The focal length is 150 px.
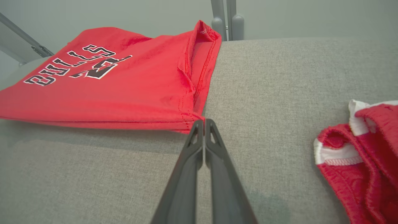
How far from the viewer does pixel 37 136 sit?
24.8 cm

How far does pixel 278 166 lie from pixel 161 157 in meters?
0.128

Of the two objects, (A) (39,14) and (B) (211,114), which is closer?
(B) (211,114)

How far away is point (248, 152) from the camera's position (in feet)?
0.540

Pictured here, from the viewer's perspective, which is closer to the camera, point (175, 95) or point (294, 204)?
point (294, 204)

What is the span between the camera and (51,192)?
7.62 inches

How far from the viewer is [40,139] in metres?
0.244

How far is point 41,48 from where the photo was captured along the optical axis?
812mm

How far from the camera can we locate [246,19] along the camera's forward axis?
1.668ft

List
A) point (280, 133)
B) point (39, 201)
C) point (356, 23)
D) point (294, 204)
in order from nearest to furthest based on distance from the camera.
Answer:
point (294, 204)
point (280, 133)
point (39, 201)
point (356, 23)

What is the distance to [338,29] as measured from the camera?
46.6 centimetres

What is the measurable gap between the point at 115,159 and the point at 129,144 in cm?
2.5

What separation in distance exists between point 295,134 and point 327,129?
0.033 meters

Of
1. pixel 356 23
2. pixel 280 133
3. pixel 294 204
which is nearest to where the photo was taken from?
pixel 294 204

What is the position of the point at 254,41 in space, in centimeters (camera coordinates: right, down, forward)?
(9.6, -12.2, 26.4)

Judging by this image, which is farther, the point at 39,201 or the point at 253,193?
the point at 39,201

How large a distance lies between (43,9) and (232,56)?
85.9cm

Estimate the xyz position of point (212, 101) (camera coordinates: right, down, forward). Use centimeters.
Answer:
(1.9, -1.3, 20.7)

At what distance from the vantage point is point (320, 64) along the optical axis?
20.7 centimetres

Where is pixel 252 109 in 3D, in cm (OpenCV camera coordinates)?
(6.7, -0.3, 18.9)

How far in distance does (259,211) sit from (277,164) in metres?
0.048

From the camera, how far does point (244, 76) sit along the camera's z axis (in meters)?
0.220

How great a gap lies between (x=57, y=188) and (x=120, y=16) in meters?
0.617
